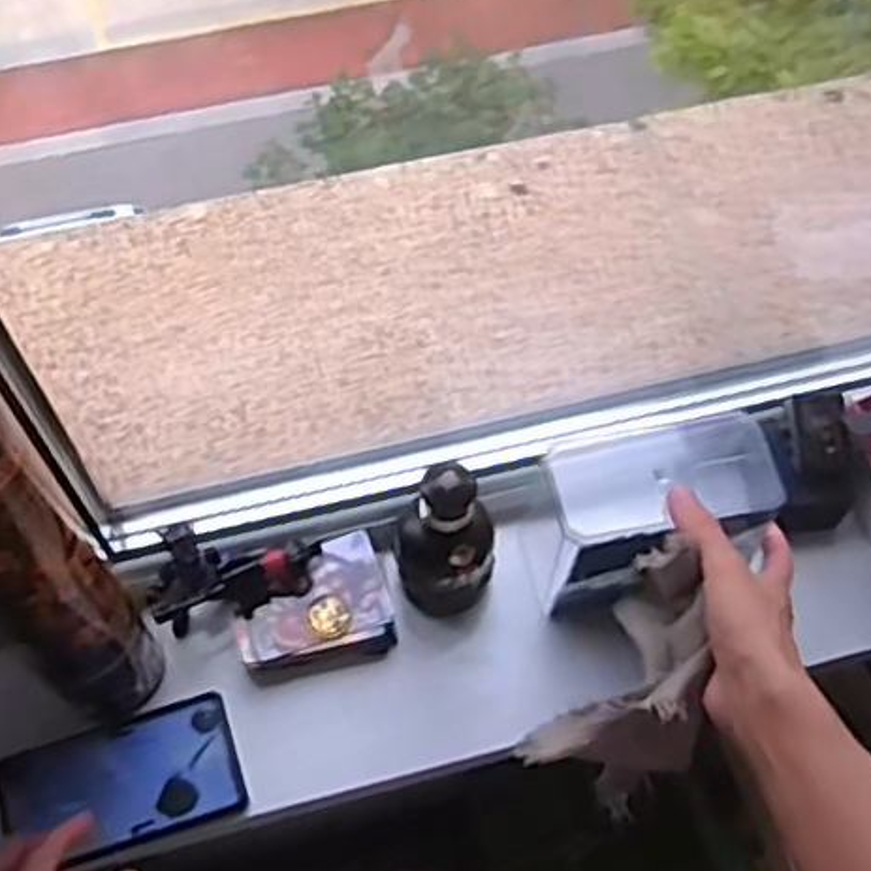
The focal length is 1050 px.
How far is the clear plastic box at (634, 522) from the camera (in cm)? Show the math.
Edges: (560, 531), (782, 478)
True span ≈ 13.7 cm
Span in pixels = √((782 - 560)² + (531 - 478)²) = 228 px
Distance from the camera = focal length × true span / span in pixels = 1050 × 13.7 / 228 = 63.1 cm
